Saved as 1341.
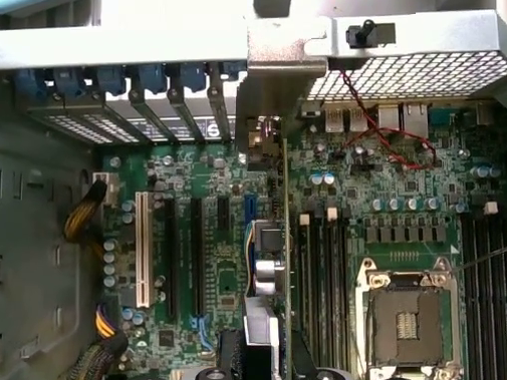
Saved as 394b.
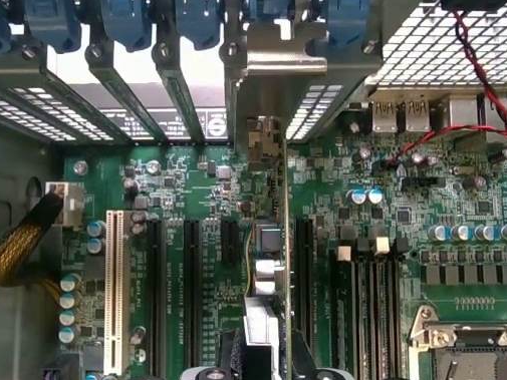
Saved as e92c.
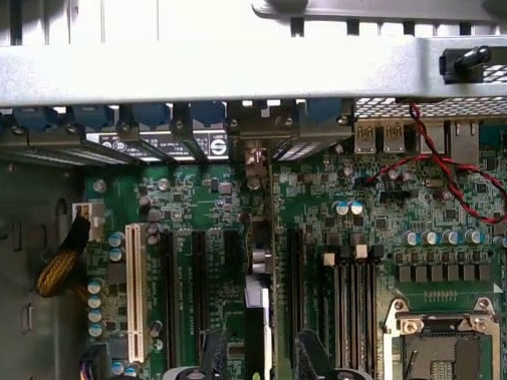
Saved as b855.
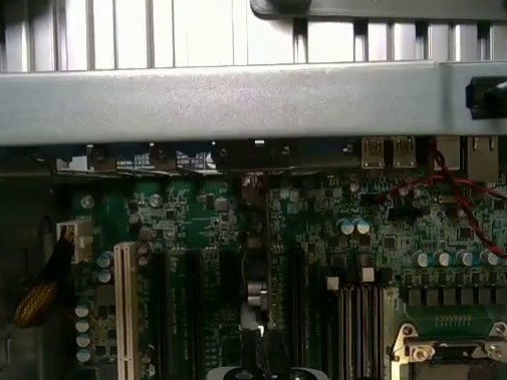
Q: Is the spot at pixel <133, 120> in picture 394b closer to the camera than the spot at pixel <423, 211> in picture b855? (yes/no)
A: Yes
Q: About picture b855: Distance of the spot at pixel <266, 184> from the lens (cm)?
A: 23.9 cm
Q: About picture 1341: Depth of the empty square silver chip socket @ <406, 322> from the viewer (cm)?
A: 30.1 cm
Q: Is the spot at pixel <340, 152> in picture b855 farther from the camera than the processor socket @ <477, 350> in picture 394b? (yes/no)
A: No
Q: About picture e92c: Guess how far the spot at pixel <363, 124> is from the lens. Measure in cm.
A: 24.5 cm
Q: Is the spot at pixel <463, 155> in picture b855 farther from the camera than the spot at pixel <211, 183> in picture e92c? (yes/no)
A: No
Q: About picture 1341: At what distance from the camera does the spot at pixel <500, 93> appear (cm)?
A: 26.1 cm
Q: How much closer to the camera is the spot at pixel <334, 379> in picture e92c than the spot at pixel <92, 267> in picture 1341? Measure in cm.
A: 20.0 cm
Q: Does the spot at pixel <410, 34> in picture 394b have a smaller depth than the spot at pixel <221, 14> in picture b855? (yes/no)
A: Yes
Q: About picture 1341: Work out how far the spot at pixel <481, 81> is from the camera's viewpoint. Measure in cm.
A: 24.8 cm
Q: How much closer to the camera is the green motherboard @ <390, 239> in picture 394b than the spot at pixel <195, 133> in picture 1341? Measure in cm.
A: 5.4 cm
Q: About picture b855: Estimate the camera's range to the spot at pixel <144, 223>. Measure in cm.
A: 23.8 cm
